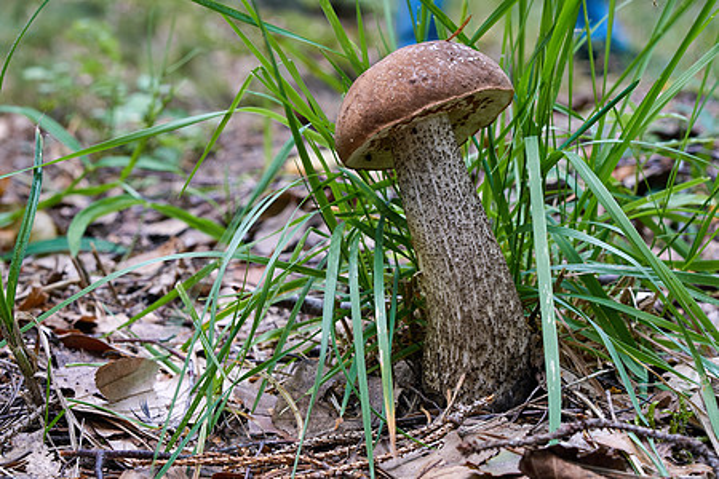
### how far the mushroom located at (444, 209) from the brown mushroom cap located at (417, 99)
About 0.046 metres

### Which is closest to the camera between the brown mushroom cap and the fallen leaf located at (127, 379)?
The brown mushroom cap

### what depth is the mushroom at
About 0.317 metres

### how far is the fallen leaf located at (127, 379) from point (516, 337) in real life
About 0.164 metres

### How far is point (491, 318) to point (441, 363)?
About 0.027 metres

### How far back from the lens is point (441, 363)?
About 0.326 metres

